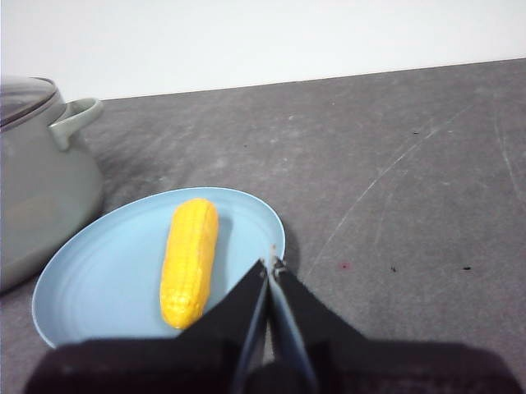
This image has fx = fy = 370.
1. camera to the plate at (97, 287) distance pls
30.9 cm
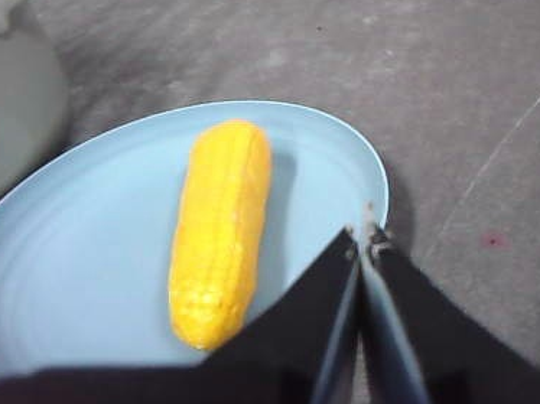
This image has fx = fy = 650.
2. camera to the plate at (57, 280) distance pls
30.6 cm
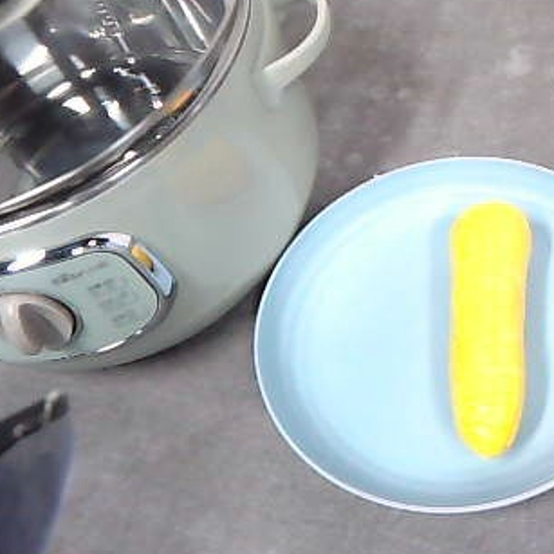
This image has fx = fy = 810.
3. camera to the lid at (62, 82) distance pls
50.8 cm
